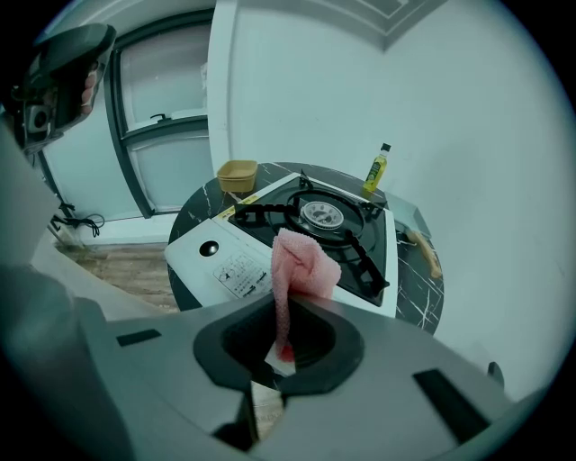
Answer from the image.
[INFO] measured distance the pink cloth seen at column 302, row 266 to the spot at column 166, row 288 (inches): 47
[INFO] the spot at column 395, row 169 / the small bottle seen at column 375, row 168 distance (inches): 13
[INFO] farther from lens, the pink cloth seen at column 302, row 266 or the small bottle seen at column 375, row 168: small bottle
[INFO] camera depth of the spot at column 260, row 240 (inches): 6
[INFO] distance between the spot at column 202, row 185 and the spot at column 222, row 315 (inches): 54
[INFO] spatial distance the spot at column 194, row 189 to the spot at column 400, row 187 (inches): 64
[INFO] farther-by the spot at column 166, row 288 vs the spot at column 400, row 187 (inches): 5
